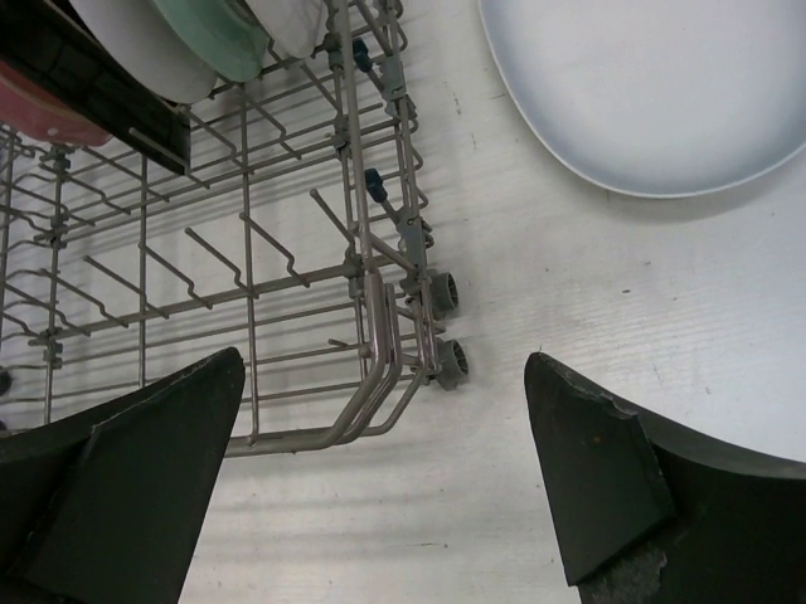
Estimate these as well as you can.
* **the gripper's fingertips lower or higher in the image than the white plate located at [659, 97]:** lower
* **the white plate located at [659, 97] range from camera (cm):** 32.6
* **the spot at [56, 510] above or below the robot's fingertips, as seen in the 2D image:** below
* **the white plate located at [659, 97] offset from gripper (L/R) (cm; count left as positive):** -17.6
